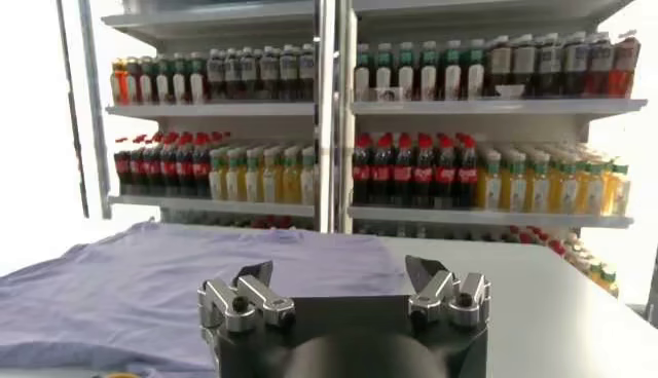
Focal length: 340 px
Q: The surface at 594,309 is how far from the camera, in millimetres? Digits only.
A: 341
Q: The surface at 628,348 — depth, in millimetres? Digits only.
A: 295
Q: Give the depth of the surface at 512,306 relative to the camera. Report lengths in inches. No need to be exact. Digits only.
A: 14
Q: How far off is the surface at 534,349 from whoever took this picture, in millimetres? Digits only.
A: 290
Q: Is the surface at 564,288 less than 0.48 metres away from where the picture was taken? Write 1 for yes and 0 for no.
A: 1
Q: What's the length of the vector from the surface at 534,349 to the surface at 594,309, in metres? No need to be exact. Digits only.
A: 0.11
